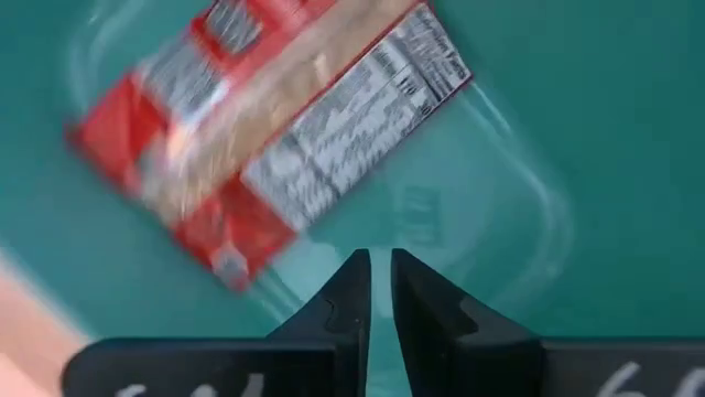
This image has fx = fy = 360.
- How much farther into the scene does pixel (318, 223) lie than pixel (605, 376)? (Unit: centimeters) Just the number.
= 13.7
- Please determine how far apart pixel (518, 212) and pixel (128, 41) are. (Unit: centimeters) Just the number.
= 20.0
- Quick one: depth of pixel (518, 212)? (Unit: centimeters) Just the number.
= 17.4
